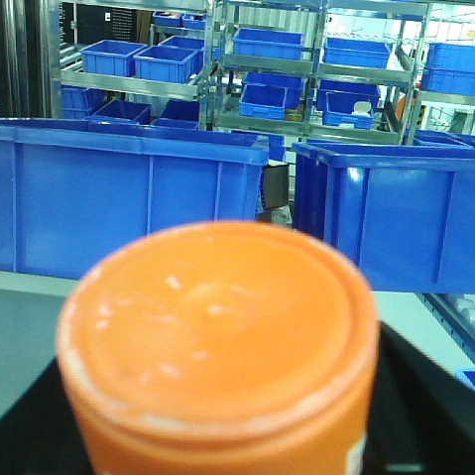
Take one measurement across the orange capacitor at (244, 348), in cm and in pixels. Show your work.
Real size: about 4.9 cm
Opposite edges: (57, 348), (377, 348)
Apparent size = 377 - 57 = 320 px
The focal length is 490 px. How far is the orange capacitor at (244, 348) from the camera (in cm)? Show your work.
Depth = focal length * real size / apparent size = 490 * 4.9 / 320 = 7.5 cm
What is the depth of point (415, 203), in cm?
61.4
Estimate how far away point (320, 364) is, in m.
0.069
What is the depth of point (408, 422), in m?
0.086
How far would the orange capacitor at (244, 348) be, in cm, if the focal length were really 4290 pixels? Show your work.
Depth = focal length * real size / apparent size = 4290 * 4.9 / 320 = 65.7 cm
